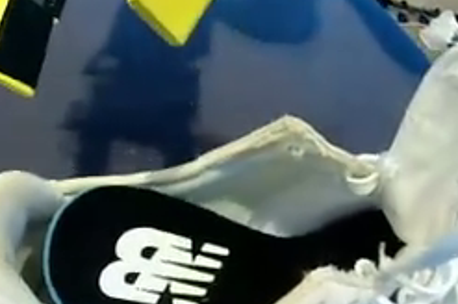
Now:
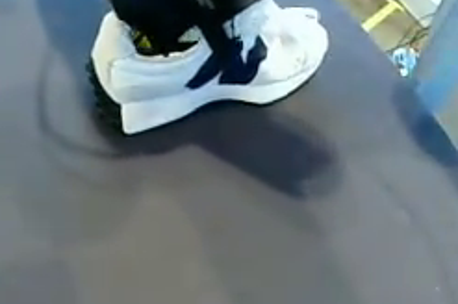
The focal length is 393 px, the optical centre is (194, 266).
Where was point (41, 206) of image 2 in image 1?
out of view
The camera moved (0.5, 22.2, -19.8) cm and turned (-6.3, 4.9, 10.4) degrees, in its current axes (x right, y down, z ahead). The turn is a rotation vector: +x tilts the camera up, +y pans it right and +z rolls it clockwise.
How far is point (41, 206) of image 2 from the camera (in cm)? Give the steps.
In image 1: out of view, so can't triangulate
Depth ≈ 35.6 cm
